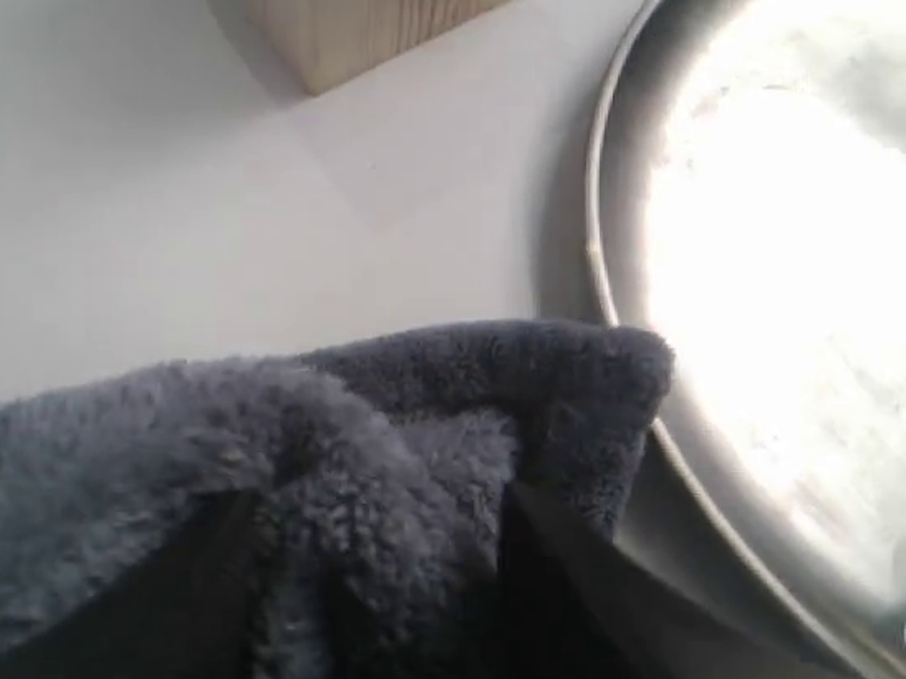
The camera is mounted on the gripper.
If the end effector travels 0.07 meters straight along where it's pointed, does it stop short of the plate at (774, 249)?
yes
From the jaws, how far left or right is the plate at (774, 249)?
right 0.103 meters
